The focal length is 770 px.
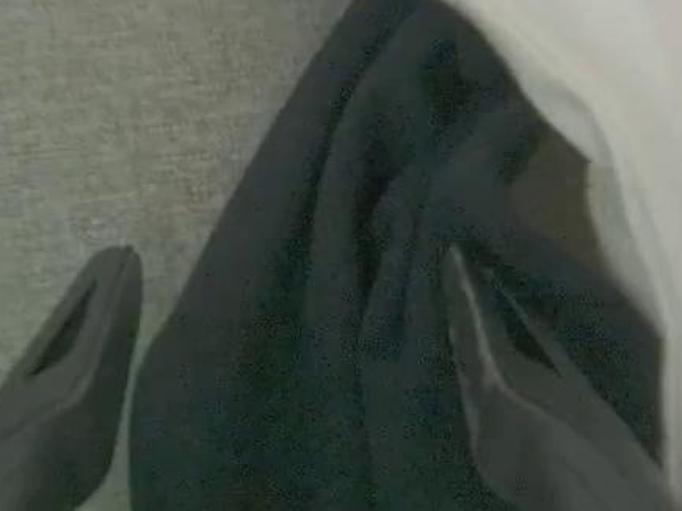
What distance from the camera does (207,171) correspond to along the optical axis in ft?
0.444

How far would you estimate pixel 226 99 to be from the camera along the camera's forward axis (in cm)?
13.8

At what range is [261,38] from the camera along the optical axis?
140 millimetres

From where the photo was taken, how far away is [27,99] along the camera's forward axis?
0.134 m

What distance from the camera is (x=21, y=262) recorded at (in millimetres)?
129

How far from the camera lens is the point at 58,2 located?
0.452 feet

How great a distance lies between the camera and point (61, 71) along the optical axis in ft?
0.444
